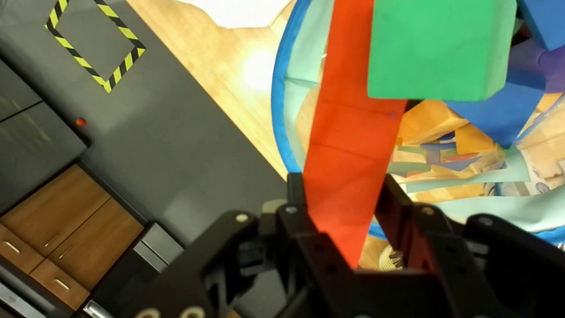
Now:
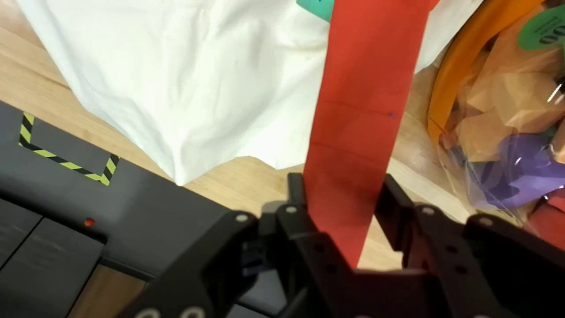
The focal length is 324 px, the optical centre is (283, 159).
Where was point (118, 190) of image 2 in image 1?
[117, 102]
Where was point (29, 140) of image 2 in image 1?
[55, 25]
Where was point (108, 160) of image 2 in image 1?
[117, 68]
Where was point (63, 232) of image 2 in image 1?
[55, 122]
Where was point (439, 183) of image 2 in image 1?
hidden
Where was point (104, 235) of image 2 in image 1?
[89, 139]
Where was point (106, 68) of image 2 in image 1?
out of view
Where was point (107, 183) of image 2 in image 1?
[108, 91]
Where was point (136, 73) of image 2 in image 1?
out of view
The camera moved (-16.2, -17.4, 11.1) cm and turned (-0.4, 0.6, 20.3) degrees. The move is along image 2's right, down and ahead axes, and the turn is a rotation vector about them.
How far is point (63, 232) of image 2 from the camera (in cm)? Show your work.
Same point in image 1: (55, 122)
Lens distortion: small
With the camera's turn undone = (55, 122) rotated by (0.4, -0.6, -20.3) degrees = (51, 202)
Shift in y = 202 − 232 = -30 px
Pixels from centre = 202 − 159 = 43 px
Depth = (focal length × move down − pixels from centre × move ahead) ÷ shift = (324 × (-17.4) − 43 × 11.1) ÷ (-30) = (-5637.6 − 477.3) ÷ (-30) = -6114.9 ÷ (-30) = 203.8 cm
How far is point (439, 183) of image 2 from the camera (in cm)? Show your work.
Same point in image 1: hidden, so can't triangulate
Estimated depth ≈ 41.4 cm
